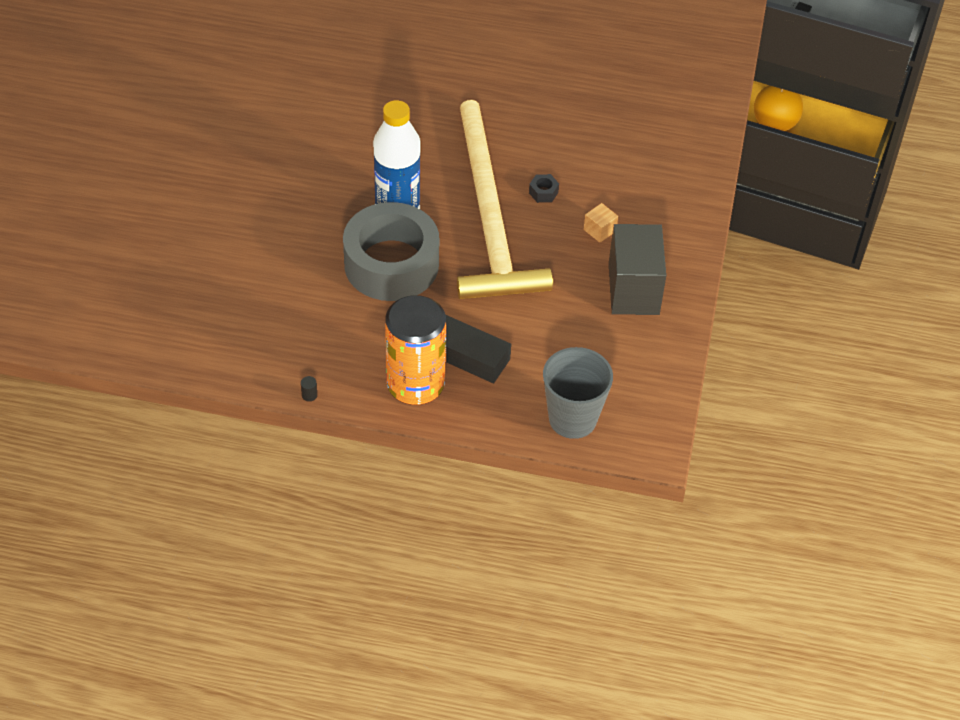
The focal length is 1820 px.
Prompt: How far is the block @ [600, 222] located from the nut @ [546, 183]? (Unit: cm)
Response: 10

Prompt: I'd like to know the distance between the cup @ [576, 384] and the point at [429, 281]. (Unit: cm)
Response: 23

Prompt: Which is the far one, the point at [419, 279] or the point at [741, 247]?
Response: point at [741, 247]

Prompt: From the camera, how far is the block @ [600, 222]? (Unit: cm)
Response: 219

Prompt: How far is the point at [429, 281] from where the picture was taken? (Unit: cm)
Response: 215

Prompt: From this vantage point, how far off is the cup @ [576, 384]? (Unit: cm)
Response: 204

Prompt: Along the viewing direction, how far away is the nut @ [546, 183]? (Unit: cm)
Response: 225

